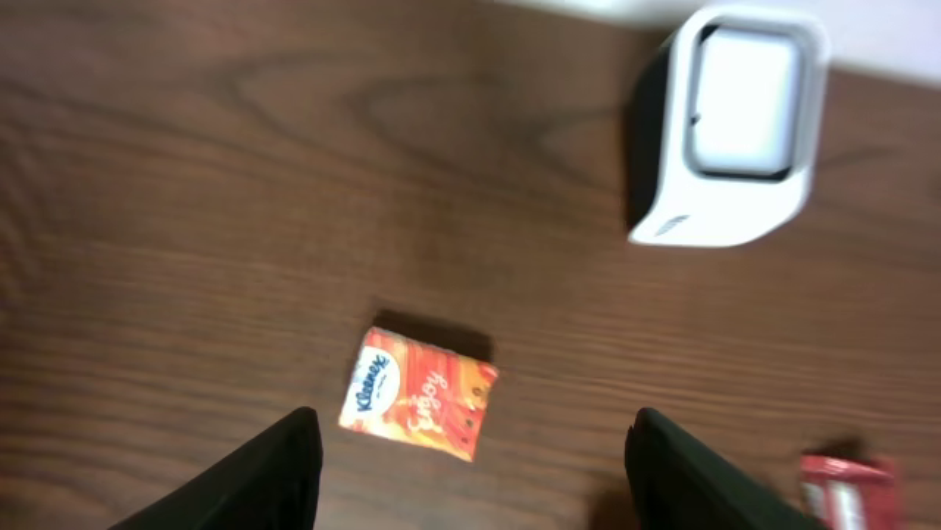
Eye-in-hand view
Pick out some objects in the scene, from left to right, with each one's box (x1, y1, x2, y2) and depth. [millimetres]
- orange and white packet: [340, 327, 498, 461]; 249 mm
- white and black container: [628, 6, 829, 247]; 257 mm
- red and white box: [801, 455, 901, 530]; 285 mm

